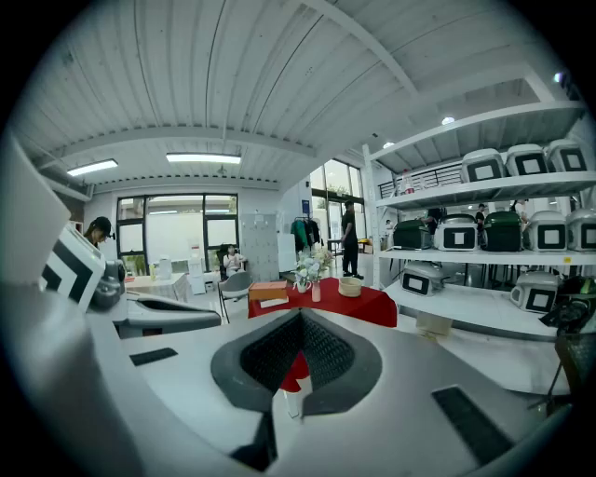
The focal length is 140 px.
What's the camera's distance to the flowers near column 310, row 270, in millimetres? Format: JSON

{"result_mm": 780}

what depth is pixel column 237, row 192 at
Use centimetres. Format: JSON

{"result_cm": 364}

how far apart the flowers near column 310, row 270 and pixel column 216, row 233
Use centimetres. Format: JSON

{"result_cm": 364}

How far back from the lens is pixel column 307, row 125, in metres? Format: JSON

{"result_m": 1.84}

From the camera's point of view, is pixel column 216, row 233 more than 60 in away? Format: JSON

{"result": true}

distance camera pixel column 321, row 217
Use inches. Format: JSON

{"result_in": 209}

